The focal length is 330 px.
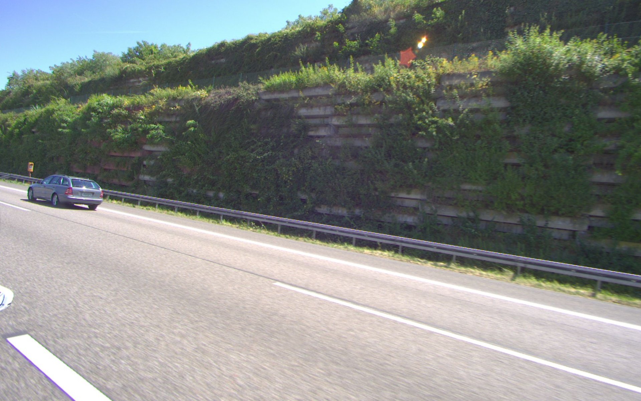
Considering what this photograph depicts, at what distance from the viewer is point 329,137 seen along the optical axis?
18.9 meters

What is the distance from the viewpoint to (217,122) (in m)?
23.6

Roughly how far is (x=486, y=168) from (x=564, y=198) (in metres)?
2.99

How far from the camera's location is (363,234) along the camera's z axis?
13.2 meters

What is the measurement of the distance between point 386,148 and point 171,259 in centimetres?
1207

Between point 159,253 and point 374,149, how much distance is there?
39.0ft

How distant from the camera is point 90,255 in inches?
259

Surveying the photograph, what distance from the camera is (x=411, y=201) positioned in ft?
54.2

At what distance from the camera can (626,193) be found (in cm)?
1179

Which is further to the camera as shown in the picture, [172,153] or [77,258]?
[172,153]

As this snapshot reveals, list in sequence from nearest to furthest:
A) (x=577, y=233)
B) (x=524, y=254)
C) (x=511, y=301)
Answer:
(x=511, y=301)
(x=524, y=254)
(x=577, y=233)

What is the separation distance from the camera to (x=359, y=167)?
17439 mm

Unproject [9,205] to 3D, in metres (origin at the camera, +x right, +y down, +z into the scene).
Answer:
(-12.79, -0.15, 13.50)

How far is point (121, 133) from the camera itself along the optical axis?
2906 centimetres

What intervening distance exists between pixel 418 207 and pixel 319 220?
5.15 m

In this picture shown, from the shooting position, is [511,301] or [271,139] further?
[271,139]

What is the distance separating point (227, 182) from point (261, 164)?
2933mm

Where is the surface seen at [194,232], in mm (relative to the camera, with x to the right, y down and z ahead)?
(-4889, 836, 12661)

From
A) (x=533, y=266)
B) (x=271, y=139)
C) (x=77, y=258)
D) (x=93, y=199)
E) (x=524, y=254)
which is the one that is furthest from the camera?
(x=271, y=139)

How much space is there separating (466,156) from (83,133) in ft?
120

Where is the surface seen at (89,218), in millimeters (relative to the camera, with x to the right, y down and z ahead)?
(-9076, 319, 12853)

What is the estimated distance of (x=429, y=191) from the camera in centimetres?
1544

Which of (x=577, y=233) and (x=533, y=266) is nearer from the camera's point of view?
(x=533, y=266)
